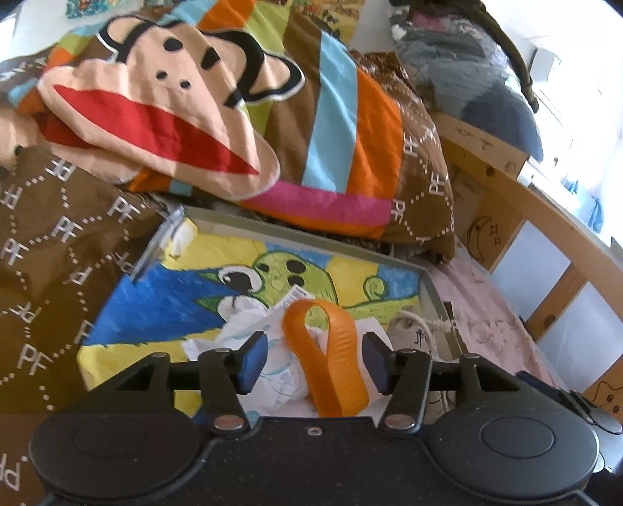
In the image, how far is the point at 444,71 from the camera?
685 millimetres

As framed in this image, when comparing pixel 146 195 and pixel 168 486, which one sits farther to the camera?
pixel 146 195

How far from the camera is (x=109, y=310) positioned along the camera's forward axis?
197 mm

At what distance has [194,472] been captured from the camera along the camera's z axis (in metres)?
0.043

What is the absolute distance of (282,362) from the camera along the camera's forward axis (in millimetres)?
204

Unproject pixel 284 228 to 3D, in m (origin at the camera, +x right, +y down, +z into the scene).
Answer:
(-0.039, -0.051, 0.368)

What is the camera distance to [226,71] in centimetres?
30.4

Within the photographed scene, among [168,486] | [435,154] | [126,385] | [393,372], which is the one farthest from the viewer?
[435,154]

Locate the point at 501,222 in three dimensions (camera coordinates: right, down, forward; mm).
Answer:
(405, -100, 534)

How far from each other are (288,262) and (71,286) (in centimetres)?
26.3

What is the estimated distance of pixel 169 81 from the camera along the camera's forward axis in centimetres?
27.0

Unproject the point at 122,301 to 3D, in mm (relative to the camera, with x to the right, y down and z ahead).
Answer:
(-170, 29, 215)

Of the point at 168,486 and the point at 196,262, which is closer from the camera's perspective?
the point at 168,486

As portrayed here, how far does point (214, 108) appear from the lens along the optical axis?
305 millimetres

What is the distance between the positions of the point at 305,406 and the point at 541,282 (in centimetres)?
50.2

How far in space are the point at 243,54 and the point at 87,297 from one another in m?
0.374

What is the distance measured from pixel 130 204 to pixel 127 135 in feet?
0.278

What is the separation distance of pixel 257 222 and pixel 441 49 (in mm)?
870

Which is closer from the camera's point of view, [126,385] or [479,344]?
[126,385]

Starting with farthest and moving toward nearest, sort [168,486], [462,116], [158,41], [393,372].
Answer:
[462,116], [158,41], [393,372], [168,486]

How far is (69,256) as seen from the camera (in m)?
0.236

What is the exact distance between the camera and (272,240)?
14.79 inches

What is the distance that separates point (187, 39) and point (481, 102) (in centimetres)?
79.2
